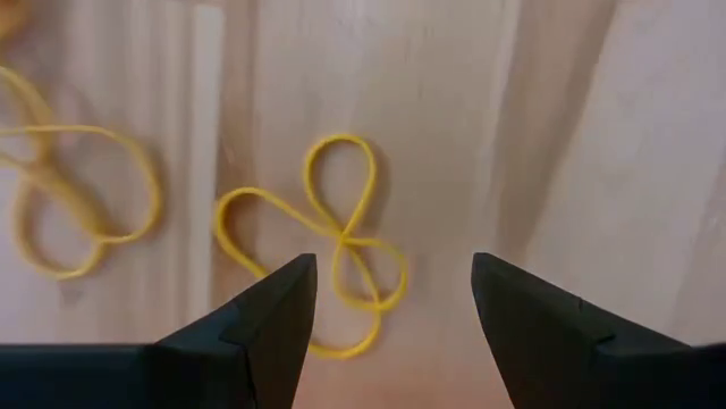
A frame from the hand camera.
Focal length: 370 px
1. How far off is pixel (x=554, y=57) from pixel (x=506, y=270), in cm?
7.7 cm.
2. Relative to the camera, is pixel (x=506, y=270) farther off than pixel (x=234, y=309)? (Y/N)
Y.
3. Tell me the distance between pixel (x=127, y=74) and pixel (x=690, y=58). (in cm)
18.7 cm.
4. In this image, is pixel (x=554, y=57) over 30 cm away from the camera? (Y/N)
N.
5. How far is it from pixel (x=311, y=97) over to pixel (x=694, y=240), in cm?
15.0 cm.
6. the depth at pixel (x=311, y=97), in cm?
12.1 cm.
